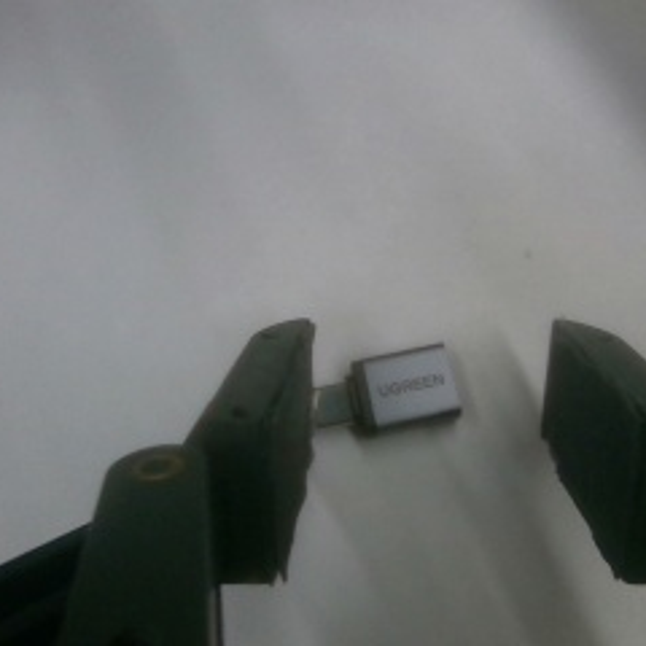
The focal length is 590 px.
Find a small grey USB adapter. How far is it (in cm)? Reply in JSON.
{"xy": [397, 391], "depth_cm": 11.2}
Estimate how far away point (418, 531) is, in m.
0.109
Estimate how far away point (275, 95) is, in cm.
13.8
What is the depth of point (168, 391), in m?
0.116
